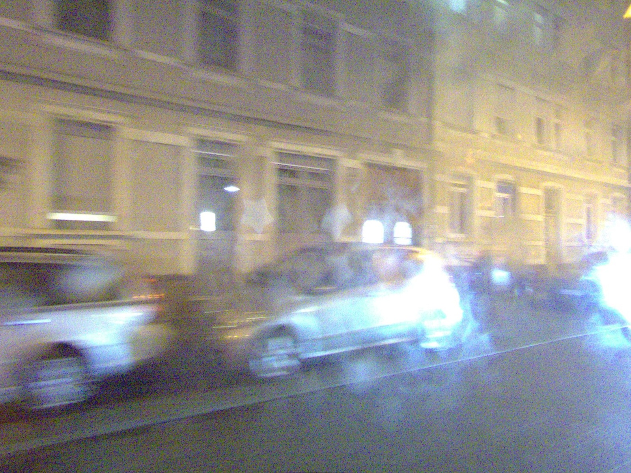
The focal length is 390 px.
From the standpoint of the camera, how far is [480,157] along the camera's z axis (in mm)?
13335

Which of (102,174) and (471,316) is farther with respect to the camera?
(471,316)

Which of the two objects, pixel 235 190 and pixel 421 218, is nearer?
pixel 235 190

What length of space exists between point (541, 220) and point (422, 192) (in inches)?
274

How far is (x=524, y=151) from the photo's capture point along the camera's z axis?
48.6 ft

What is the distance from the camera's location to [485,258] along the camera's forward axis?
12.9 metres

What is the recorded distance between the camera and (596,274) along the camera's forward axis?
9.31 metres

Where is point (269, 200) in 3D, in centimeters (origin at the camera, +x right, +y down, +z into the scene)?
(-111, -83, 941)

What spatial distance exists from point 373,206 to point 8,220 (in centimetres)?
842

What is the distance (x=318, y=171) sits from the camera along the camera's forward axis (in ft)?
34.2

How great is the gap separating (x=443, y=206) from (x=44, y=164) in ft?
34.4

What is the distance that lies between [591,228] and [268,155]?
15.9 meters

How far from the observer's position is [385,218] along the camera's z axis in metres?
11.6

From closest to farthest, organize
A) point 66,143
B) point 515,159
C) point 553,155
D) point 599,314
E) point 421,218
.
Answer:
point 66,143 < point 599,314 < point 421,218 < point 515,159 < point 553,155

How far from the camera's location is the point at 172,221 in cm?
827

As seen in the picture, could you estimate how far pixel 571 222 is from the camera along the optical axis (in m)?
16.4

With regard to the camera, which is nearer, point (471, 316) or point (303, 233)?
point (471, 316)

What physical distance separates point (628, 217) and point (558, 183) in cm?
634

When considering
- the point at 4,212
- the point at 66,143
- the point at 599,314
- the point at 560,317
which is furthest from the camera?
the point at 599,314

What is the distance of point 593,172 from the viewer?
17.3m

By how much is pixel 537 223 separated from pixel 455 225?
4.47 m

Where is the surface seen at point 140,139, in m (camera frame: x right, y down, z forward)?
(-3.58, -1.91, 7.95)

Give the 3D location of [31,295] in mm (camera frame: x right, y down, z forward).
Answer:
(-2575, 517, 3509)
